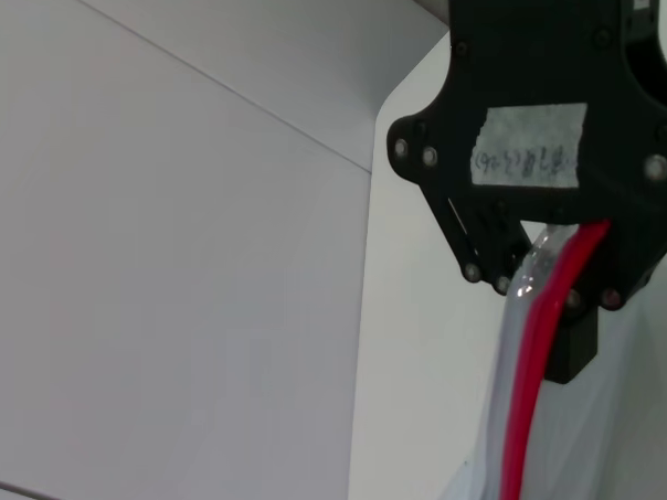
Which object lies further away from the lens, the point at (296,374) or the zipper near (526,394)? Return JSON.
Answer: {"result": "point at (296,374)"}
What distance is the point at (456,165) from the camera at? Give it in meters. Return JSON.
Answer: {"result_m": 0.132}
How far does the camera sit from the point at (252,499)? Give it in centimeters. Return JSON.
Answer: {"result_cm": 41.5}
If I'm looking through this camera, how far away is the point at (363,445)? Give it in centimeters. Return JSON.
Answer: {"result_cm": 43.0}
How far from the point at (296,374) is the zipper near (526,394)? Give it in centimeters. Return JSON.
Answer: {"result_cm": 35.5}
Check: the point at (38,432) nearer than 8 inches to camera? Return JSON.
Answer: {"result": false}
